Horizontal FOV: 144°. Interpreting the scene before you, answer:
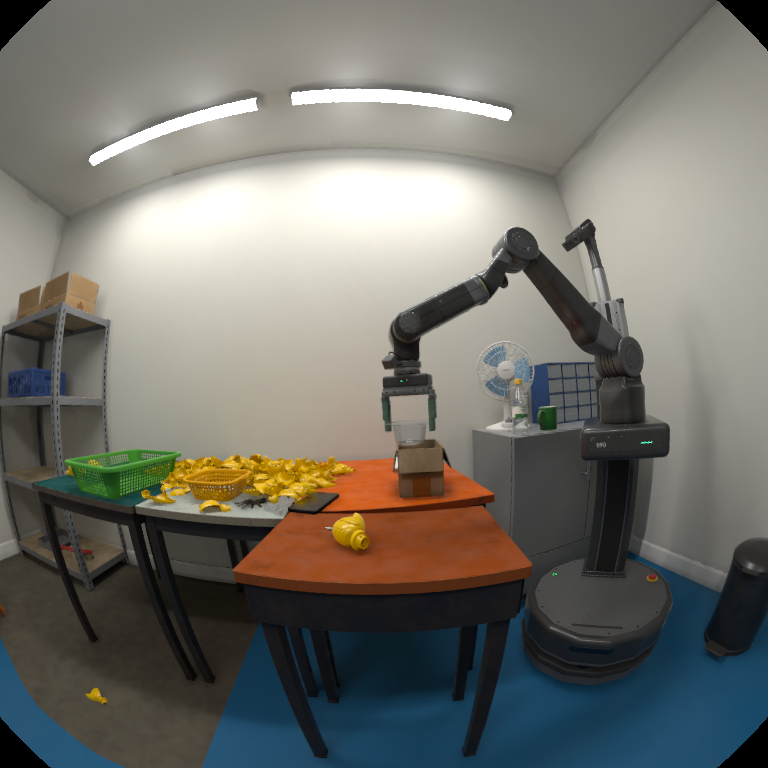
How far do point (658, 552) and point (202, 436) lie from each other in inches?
95.97

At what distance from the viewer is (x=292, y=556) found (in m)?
0.445

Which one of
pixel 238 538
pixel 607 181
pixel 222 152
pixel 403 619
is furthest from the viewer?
pixel 222 152

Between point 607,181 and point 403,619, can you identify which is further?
point 607,181

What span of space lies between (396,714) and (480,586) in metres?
0.724

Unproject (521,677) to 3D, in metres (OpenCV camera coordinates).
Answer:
(0.456, 0.972, 0.605)

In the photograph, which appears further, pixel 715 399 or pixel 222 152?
pixel 222 152

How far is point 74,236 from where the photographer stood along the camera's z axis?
127.9 cm

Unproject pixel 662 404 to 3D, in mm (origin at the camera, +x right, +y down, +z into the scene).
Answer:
(1392, 102, 1083)

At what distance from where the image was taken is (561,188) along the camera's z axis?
1.624 metres

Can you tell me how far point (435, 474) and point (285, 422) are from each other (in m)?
0.854

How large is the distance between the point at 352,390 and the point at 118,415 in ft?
4.522

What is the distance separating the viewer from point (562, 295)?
659mm

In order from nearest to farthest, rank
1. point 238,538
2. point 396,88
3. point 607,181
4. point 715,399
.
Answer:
point 238,538 < point 715,399 < point 396,88 < point 607,181

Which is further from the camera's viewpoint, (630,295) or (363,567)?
(630,295)

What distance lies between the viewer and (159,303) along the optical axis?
1.344 metres

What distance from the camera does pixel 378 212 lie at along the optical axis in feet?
4.903

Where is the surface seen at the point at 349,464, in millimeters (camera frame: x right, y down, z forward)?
(-146, 341, 1264)

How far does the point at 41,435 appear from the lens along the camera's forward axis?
1168 millimetres

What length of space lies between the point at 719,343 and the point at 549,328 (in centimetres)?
96.4

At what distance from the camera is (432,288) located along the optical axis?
1.491 metres

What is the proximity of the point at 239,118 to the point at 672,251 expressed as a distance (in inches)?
91.93

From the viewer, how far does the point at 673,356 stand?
100.1 centimetres
